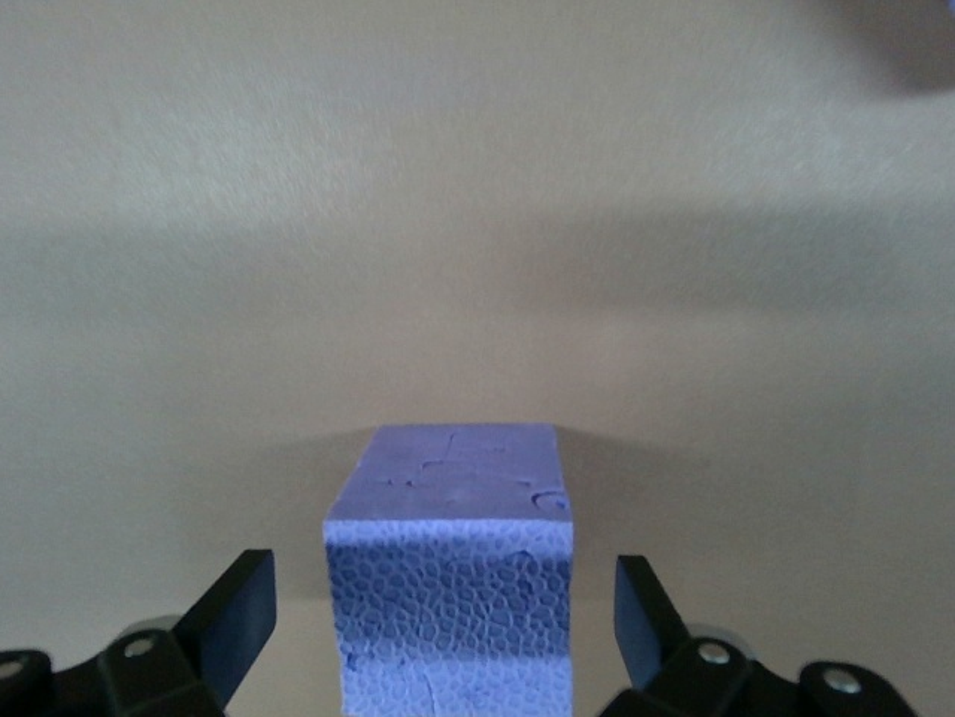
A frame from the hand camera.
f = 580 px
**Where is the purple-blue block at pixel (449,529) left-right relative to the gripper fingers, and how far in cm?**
Right: 0.3 centimeters.

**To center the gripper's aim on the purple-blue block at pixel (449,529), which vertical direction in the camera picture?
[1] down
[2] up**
2

